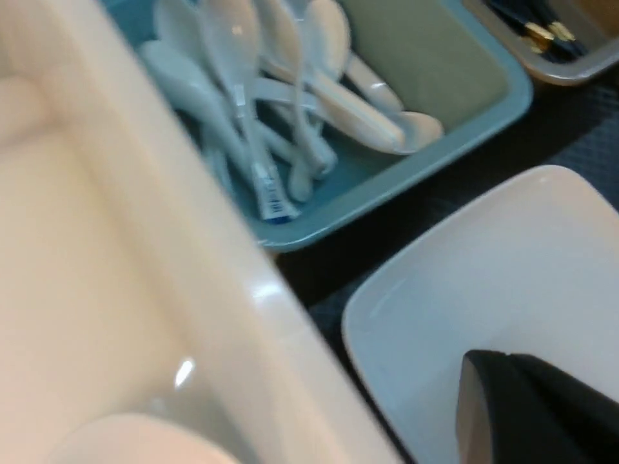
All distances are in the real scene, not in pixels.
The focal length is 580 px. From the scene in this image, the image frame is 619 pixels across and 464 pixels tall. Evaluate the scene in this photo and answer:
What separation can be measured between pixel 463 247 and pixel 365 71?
5.96 inches

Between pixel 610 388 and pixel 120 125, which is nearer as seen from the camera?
pixel 120 125

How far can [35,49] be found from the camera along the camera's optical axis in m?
0.320

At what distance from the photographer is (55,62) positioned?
298mm

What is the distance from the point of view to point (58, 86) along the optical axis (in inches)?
12.74

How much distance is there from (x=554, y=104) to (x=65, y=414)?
0.410 m

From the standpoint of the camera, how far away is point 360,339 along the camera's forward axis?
14.08 inches

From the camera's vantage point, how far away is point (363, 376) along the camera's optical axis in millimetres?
346

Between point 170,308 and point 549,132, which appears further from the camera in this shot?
point 549,132

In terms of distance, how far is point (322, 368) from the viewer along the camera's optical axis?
21.6 cm

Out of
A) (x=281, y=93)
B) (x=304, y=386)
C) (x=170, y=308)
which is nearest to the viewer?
(x=304, y=386)

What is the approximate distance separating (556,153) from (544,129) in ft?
0.069

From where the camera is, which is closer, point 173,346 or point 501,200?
point 173,346

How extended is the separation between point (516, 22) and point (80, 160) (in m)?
0.362

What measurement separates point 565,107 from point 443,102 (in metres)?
0.112

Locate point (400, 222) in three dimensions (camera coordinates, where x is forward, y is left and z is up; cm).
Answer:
(39.9, -6.2, 0.6)

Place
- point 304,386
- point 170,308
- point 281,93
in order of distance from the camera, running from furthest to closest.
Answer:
point 281,93
point 170,308
point 304,386

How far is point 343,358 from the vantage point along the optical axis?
1.167 ft

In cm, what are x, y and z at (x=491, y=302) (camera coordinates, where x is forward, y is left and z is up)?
(38.8, -12.0, -4.7)

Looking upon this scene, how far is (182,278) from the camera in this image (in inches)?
10.86

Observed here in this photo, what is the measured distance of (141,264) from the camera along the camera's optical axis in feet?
1.154

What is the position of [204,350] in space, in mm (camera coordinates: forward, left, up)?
(312, 57, -64)

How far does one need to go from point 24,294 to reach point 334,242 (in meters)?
0.191
